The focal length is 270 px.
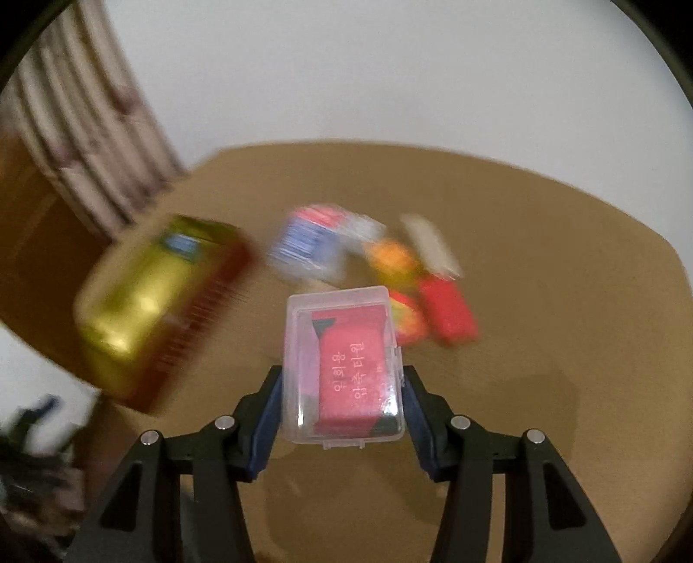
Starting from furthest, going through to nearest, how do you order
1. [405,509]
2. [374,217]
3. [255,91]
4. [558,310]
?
[255,91]
[374,217]
[558,310]
[405,509]

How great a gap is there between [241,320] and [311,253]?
11.0 cm

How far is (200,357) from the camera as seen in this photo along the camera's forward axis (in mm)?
269

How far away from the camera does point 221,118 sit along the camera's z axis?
587mm

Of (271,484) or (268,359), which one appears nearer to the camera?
(271,484)

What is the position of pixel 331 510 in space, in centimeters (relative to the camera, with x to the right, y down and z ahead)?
(-1.1, 16.5, 16.1)

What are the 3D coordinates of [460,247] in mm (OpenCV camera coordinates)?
(129, -56, 277)

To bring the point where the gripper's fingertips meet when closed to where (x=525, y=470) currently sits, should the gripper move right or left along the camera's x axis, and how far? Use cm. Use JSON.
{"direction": "right", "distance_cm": 5.1}

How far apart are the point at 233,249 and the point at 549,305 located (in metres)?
0.353

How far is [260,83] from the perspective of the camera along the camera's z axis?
463 millimetres

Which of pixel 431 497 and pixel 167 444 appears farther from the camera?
pixel 431 497

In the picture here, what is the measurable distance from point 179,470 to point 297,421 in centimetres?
5.3

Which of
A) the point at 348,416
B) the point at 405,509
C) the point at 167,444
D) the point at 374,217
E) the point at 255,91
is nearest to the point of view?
the point at 167,444

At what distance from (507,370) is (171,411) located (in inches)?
13.32

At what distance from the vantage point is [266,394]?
94mm

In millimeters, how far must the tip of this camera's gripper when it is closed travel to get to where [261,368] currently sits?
148

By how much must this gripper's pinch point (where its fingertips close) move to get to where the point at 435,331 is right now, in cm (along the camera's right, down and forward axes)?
(8.0, -0.7, 10.2)

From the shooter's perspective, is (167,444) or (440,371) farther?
(440,371)

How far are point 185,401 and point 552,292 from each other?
1.330 ft

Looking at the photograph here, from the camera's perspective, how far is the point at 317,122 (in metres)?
0.518

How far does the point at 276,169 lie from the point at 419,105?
0.308 meters

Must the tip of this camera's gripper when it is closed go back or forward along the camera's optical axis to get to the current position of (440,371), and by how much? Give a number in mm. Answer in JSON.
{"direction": "forward", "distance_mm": 82}

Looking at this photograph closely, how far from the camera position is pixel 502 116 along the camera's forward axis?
0.321 metres

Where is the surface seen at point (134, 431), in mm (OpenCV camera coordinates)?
(-253, 161, 218)

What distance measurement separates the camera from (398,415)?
98mm

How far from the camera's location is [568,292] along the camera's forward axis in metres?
0.212

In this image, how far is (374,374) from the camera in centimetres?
10.7
